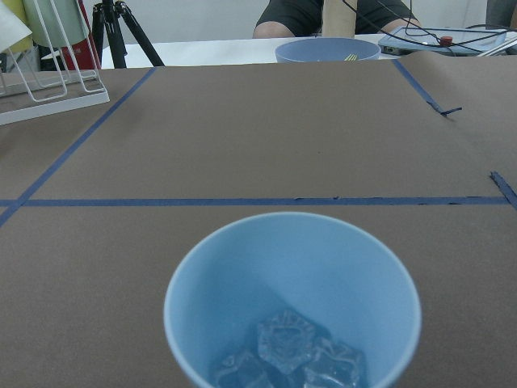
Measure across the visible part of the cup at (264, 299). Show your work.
Real size ≈ 7.6 cm
Edge pixels: (165, 299), (418, 299)
Apparent size = 418 - 165 = 253 px
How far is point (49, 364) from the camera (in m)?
0.194
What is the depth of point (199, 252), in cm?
13.3
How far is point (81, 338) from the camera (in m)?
0.207
